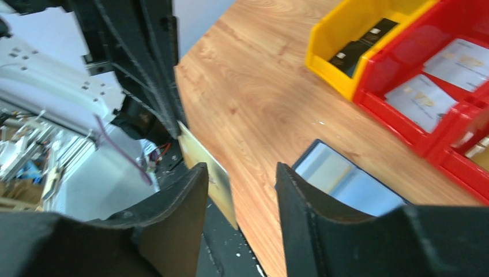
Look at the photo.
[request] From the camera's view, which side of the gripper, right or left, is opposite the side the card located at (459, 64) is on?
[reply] Left.
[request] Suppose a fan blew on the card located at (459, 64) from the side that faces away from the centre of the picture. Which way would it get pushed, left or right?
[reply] Left.
